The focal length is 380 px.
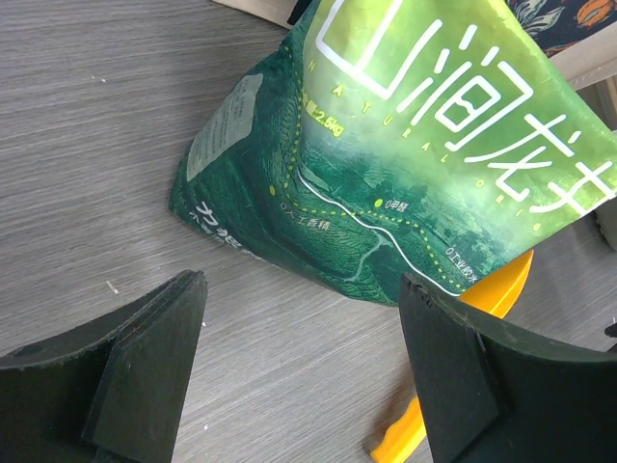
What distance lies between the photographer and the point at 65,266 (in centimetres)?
24.5

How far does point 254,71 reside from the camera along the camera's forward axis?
8.23 inches

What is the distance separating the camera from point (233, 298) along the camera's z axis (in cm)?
28.6

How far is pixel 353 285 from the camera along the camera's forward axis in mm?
212

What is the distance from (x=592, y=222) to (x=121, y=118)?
1.716ft

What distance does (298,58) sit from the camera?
169mm

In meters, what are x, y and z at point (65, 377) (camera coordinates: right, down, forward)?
(-0.041, 0.024, 0.062)

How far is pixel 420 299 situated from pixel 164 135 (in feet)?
0.755

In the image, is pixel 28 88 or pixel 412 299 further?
pixel 28 88

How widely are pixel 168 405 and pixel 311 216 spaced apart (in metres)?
0.103

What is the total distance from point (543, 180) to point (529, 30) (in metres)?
0.177

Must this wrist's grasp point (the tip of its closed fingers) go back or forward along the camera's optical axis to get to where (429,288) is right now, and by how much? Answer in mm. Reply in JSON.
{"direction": "back", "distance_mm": 29}

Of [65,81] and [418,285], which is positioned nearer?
[418,285]

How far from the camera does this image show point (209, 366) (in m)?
0.275

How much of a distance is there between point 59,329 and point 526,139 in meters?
0.287

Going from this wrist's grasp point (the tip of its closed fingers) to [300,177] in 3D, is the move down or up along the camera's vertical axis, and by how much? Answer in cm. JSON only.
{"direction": "up", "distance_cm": 4.3}

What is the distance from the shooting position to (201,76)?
0.952 feet

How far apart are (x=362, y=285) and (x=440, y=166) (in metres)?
0.077

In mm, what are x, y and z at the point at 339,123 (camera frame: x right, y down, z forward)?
(12, -43, 147)

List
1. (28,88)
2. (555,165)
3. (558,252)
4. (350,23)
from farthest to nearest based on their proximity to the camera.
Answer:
1. (558,252)
2. (28,88)
3. (555,165)
4. (350,23)

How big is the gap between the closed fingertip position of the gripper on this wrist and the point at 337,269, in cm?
5.8

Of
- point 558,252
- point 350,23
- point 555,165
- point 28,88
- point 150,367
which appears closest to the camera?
point 150,367

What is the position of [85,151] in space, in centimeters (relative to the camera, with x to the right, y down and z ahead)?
(-15.3, -5.6, 25.5)

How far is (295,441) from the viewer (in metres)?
0.295

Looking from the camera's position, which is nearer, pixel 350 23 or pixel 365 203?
pixel 350 23

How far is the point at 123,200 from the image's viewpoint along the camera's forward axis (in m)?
0.262

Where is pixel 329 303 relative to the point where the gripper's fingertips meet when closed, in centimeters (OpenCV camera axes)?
(2.0, 4.0, 16.6)
